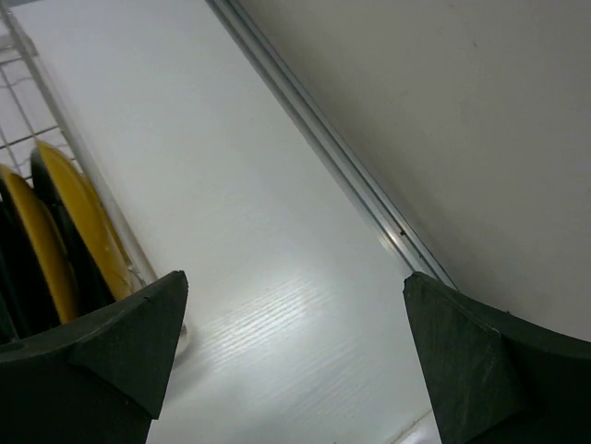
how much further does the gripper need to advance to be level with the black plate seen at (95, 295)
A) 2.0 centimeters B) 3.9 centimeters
B) 3.9 centimeters
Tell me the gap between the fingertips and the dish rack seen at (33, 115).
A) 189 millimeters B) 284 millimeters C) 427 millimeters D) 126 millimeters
C) 427 millimeters
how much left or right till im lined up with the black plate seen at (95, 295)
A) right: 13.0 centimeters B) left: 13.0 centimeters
B) left: 13.0 centimeters
